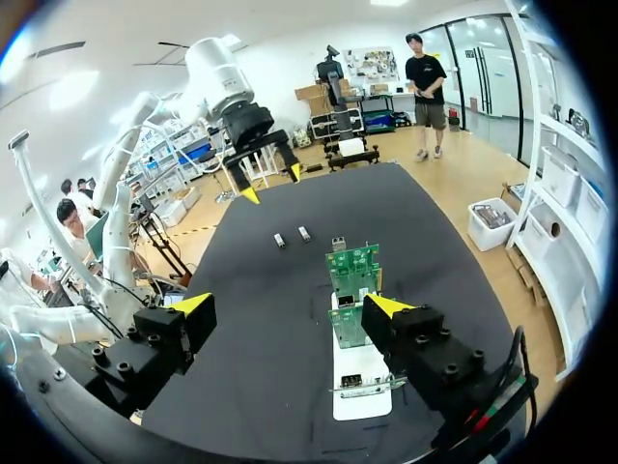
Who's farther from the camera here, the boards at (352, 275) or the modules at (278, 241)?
Farther: the modules

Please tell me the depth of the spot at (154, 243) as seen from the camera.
Close to 1483 mm.

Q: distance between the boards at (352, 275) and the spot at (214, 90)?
approx 390 mm

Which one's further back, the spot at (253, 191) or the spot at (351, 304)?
Probably the spot at (253, 191).

